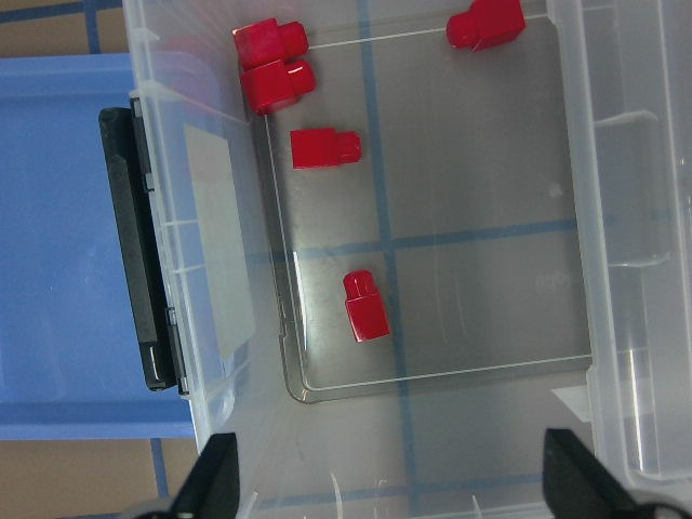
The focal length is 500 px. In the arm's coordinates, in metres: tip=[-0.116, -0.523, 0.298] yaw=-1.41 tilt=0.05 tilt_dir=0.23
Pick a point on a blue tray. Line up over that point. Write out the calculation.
Blue tray: at (70, 367)
Going straight down, the gripper lands at: (367, 311)
Offset right in the image ≈ -0.278 m
Offset up in the image ≈ -0.053 m
Image right, in the arm's axes = (cos(yaw), sin(yaw)) = (cos(-1.41), sin(-1.41)) = (0.160, -0.987)
Image up, in the arm's axes = (-sin(yaw), cos(yaw)) = (0.987, 0.160)
Move = offset right * image right + offset up * image up = -0.278 * (0.160, -0.987) + (-0.053) * (0.987, 0.160) = (-0.097, 0.266) m
New position = tip + move = (-0.116, -0.523) + (-0.097, 0.266) = (-0.213, -0.257) m
Distance to move = sqrt((-0.097)^2 + 0.266^2) = 0.283 m
Lined up to begin with (within 0.02 m)? 0.283 >= 0.02, so no
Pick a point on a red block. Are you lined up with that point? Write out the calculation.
Red block: at (318, 146)
Going straight down, the gripper lands at: (367, 311)
Offset right in the image ≈ -0.038 m
Offset up in the image ≈ 0.137 m
Image right, in the arm's axes = (cos(yaw), sin(yaw)) = (cos(-1.41), sin(-1.41)) = (0.160, -0.987)
Image up, in the arm's axes = (-sin(yaw), cos(yaw)) = (0.987, 0.160)
Move = offset right * image right + offset up * image up = -0.038 * (0.160, -0.987) + 0.137 * (0.987, 0.160) = (0.129, 0.059) m
New position = tip + move = (-0.116, -0.523) + (0.129, 0.059) = (0.013, -0.464) m
Distance to move = sqrt(0.129^2 + 0.059^2) = 0.142 m
Lined up (within 0.02 m)? 0.142 >= 0.02, so no
